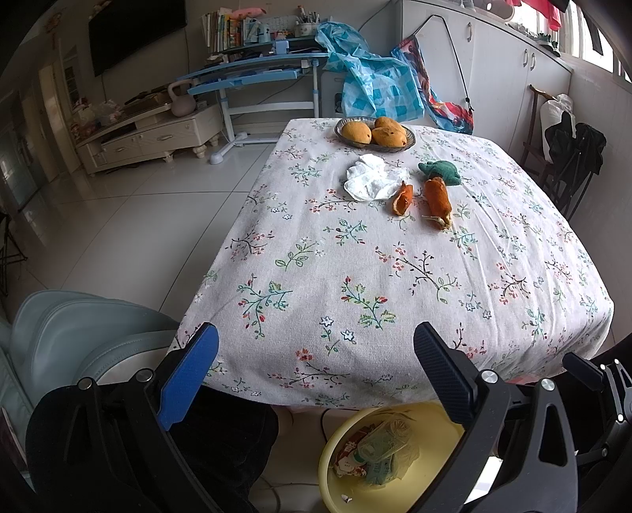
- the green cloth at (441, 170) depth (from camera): 28.5 centimetres
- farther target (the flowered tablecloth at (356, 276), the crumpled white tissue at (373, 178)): The crumpled white tissue
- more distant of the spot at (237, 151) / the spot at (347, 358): The spot at (237, 151)
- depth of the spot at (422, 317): 17.0 centimetres
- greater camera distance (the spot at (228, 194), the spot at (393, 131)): The spot at (228, 194)
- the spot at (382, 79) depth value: 92.1 centimetres
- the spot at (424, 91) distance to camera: 93.2 centimetres
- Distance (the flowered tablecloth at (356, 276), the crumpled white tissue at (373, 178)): 15.2 centimetres
